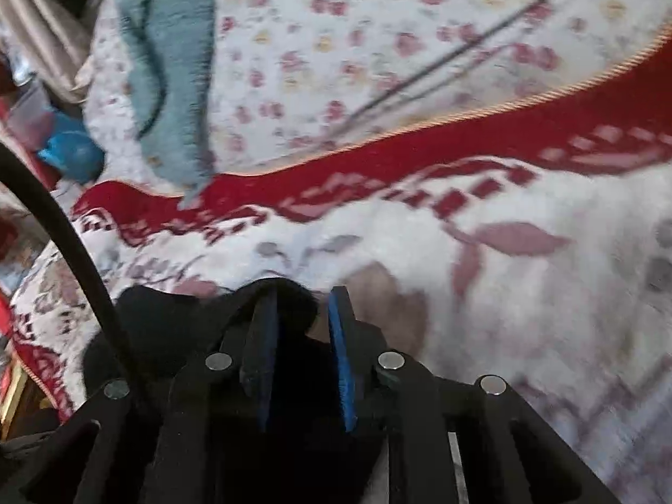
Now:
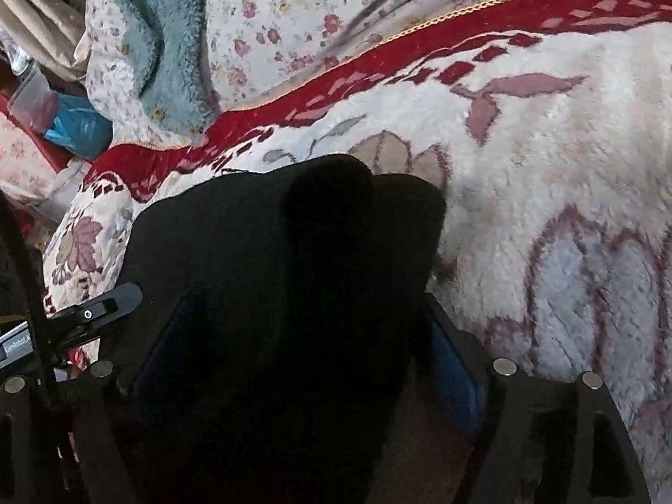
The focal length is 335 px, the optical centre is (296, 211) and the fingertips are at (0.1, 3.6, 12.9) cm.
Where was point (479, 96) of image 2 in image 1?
[469, 241]
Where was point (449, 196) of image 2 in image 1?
[424, 352]
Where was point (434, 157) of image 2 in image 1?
[417, 306]
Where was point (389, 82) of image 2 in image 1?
[386, 196]
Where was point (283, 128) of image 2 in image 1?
[277, 217]
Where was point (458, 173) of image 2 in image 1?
[435, 329]
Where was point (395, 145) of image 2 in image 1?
[384, 283]
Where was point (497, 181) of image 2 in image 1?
[468, 347]
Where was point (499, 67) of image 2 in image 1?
[492, 208]
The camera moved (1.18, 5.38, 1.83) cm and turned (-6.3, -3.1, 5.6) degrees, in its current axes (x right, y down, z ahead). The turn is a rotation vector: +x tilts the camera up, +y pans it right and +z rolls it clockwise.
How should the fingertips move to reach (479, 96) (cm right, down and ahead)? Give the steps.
Match in image 1: (469, 241)
Lens distortion: too large to triangulate
Estimated depth ≈ 16.2 cm
Right of the camera ≈ 10.5 cm
Down from the camera ≈ -6.6 cm
From the fingertips = (right, down, depth) − fingertips = (10.5, -6.6, 16.2) − (0.1, 3.6, 12.9) = (10.4, -10.2, 3.3) cm
If I closed now, would that point be between the fingertips? no
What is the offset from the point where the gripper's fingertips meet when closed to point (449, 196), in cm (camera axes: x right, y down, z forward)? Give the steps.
Match in image 1: (424, 352)
Lens distortion: too large to triangulate
Estimated depth ≈ 13.6 cm
Right of the camera ≈ 6.7 cm
Down from the camera ≈ -0.6 cm
From the fingertips = (right, down, depth) − fingertips = (6.7, -0.6, 13.6) − (0.1, 3.6, 12.9) = (6.6, -4.2, 0.7) cm
If I closed now, would that point be between the fingertips? no
